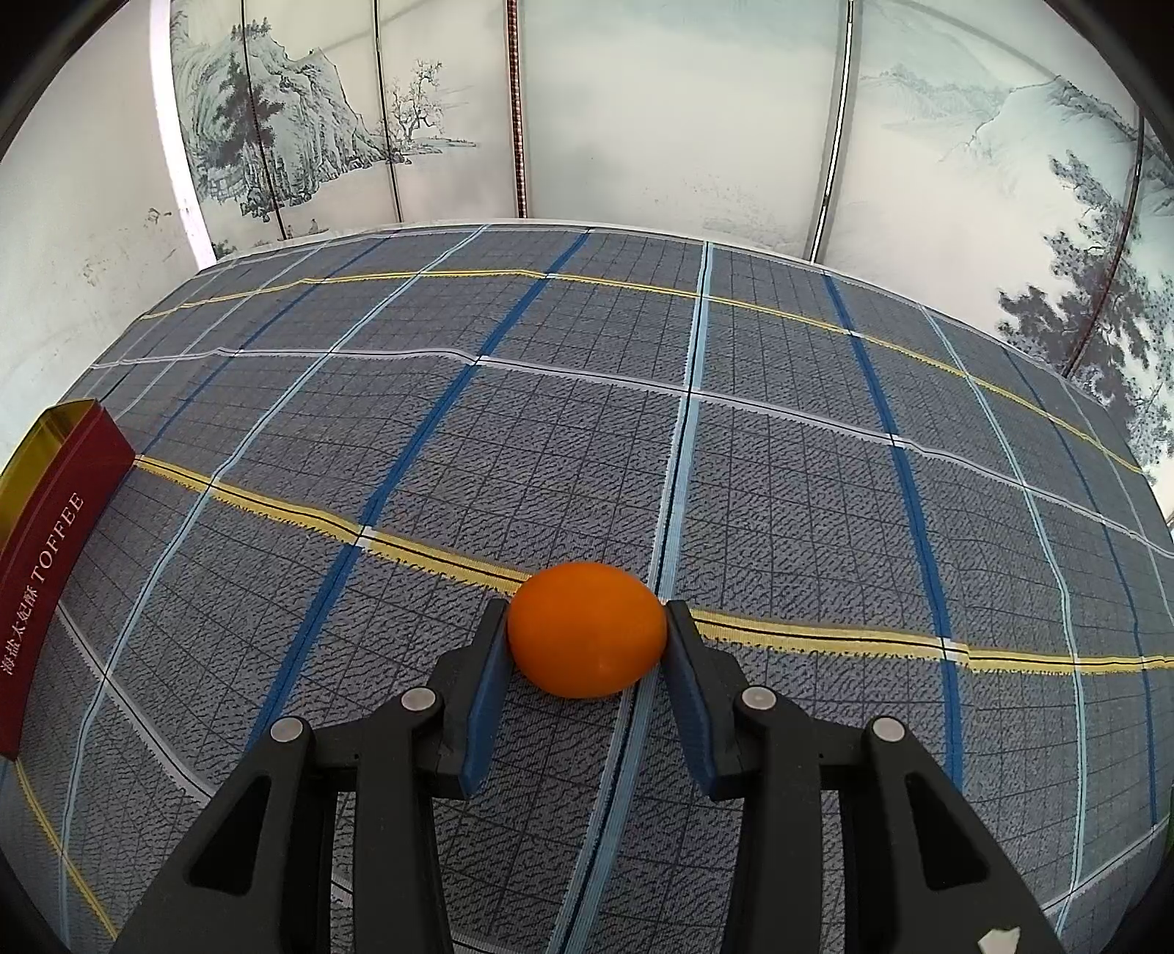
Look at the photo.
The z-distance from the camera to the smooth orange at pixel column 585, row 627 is 0.098 metres.
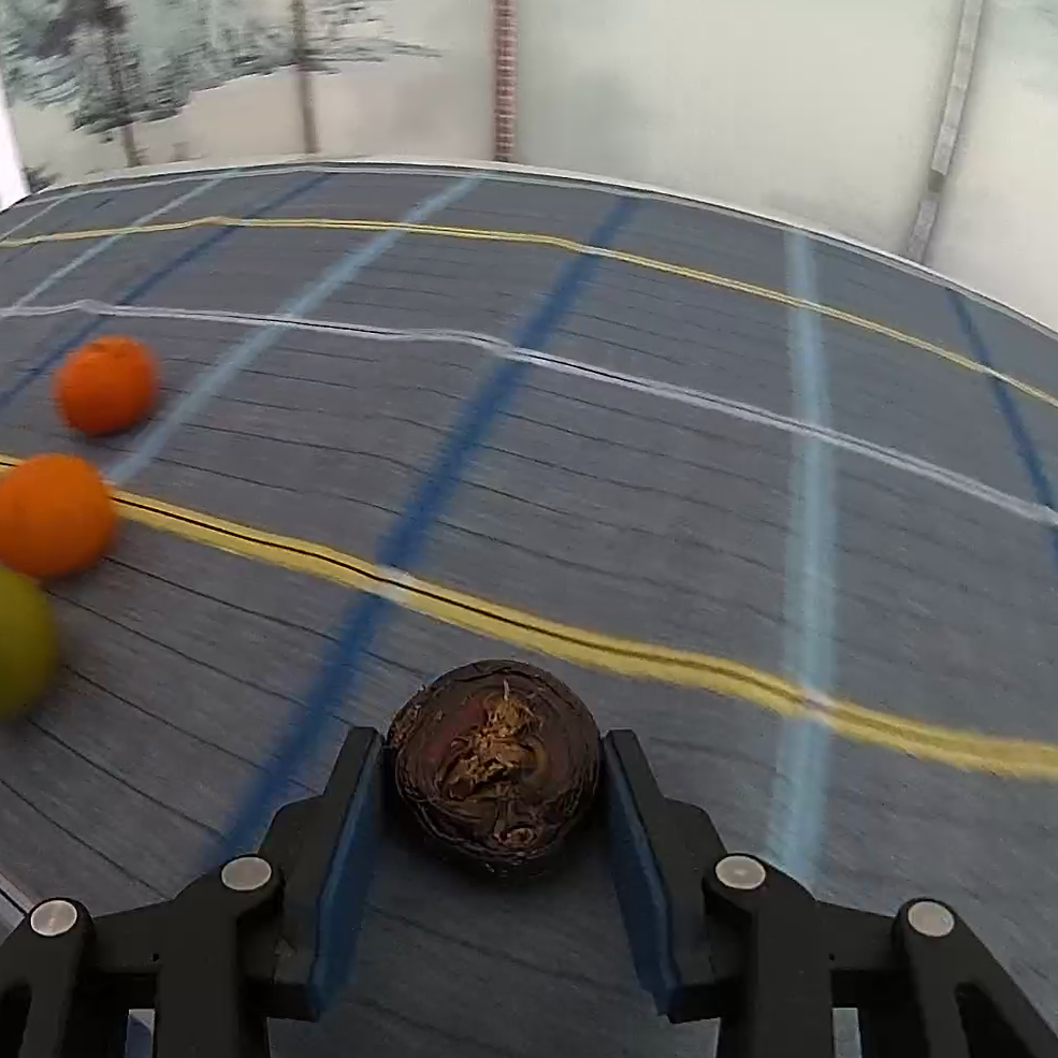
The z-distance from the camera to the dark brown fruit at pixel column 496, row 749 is 0.099 metres.
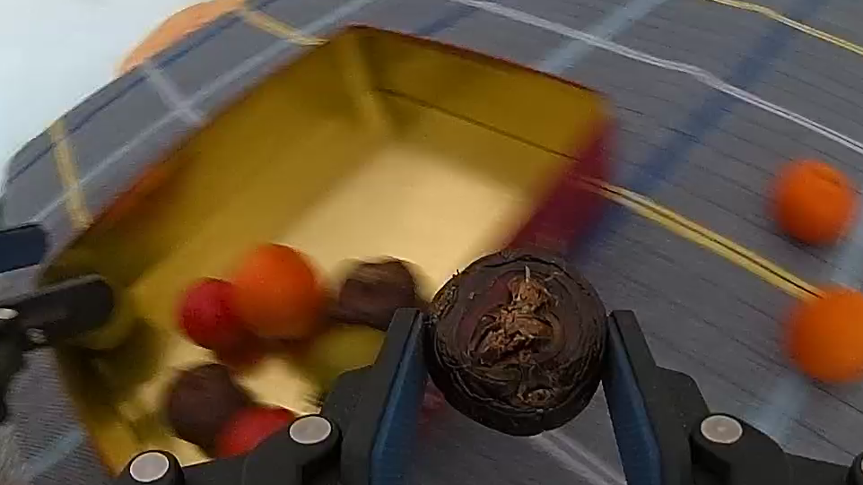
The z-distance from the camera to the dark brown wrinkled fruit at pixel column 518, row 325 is 0.100 metres.
